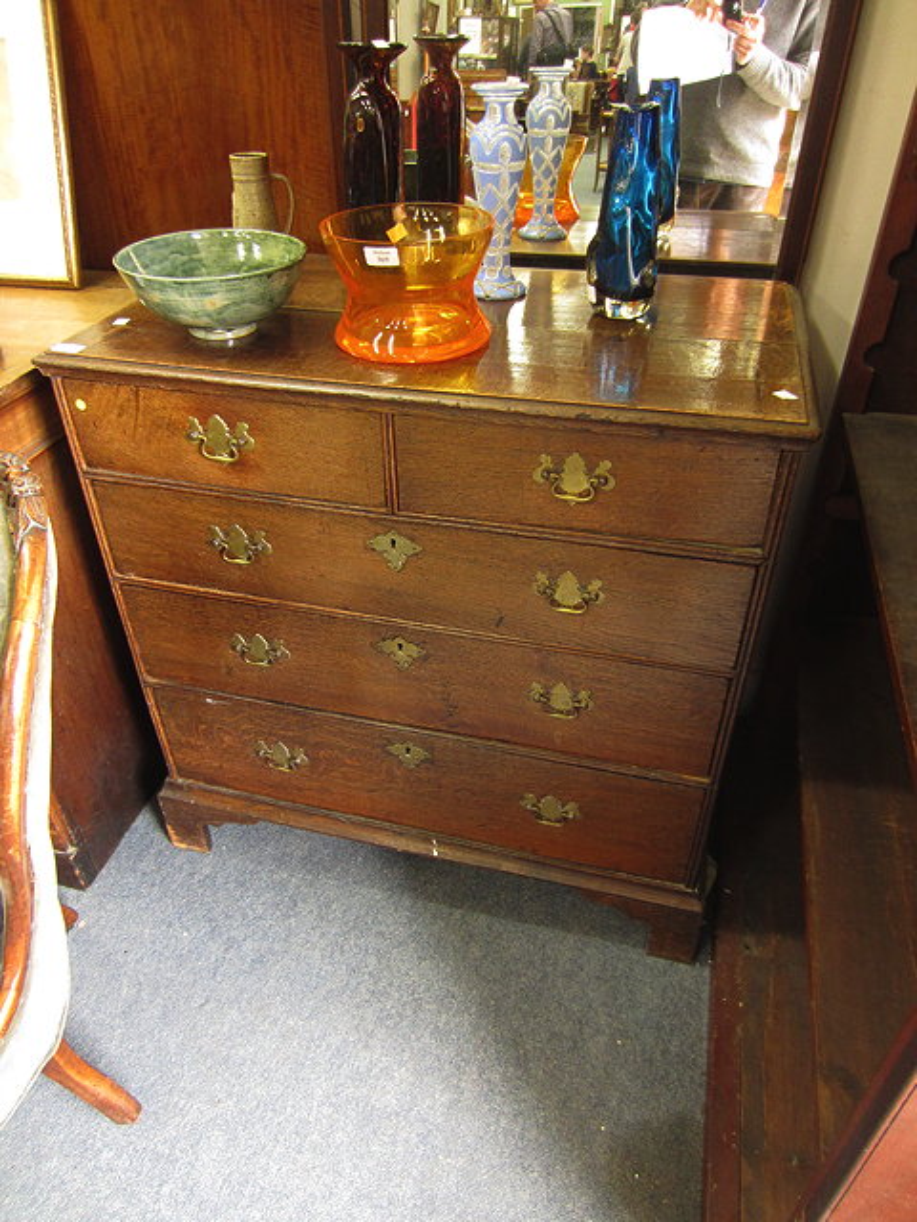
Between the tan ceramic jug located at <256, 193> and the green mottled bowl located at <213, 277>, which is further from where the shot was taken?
tan ceramic jug
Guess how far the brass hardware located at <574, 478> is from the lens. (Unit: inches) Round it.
59
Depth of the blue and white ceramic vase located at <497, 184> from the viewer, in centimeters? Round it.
166
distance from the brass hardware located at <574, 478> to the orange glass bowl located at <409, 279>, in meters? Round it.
0.35
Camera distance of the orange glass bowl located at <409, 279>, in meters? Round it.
1.59
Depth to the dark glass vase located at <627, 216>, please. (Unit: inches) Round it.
61
